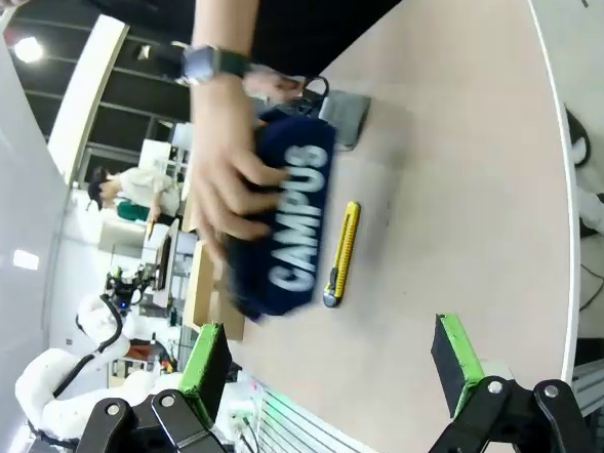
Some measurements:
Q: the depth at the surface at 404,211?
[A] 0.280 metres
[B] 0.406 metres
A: [B] 0.406 metres
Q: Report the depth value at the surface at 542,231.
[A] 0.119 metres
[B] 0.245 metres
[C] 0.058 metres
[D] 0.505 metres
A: [B] 0.245 metres
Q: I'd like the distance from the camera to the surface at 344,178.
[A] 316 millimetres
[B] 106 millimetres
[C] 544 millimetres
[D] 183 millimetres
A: [C] 544 millimetres
